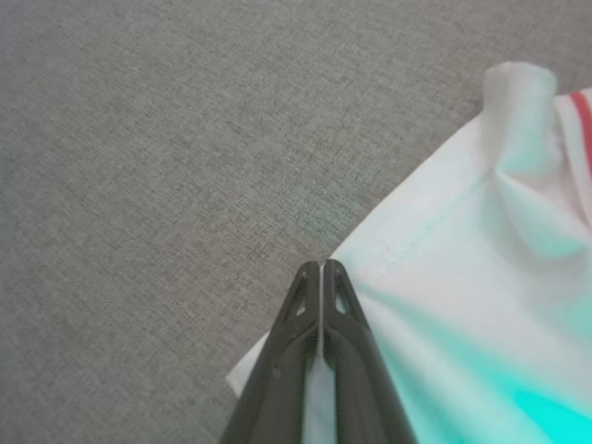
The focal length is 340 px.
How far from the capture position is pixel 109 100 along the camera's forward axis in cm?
14.2

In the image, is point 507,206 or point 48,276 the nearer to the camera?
point 507,206

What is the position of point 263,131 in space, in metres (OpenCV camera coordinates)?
(-0.012, -0.032, 0.124)

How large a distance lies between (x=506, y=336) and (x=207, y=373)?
83mm

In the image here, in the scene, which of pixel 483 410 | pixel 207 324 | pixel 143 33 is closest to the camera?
pixel 483 410

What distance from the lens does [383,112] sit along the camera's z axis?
0.395ft

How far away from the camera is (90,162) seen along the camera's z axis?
131 mm

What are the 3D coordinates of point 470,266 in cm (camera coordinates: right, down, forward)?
(5.0, 1.3, 9.3)

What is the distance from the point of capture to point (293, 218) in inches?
4.27

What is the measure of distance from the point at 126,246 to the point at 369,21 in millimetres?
128

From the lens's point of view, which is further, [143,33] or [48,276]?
[143,33]

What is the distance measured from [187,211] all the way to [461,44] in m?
0.121

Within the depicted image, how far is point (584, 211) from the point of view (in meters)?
0.091

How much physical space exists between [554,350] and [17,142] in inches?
7.93

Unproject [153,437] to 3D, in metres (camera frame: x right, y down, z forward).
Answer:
(-0.040, 0.060, 0.092)

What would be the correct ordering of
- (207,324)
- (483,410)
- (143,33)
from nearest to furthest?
(483,410) → (207,324) → (143,33)

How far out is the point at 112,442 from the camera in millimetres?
94

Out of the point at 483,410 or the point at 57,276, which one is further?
the point at 57,276

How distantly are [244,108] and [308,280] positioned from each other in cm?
7.4

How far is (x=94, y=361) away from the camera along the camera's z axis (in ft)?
0.337

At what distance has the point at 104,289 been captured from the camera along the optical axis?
110 mm

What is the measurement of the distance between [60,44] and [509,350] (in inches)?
8.51

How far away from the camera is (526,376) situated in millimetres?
80
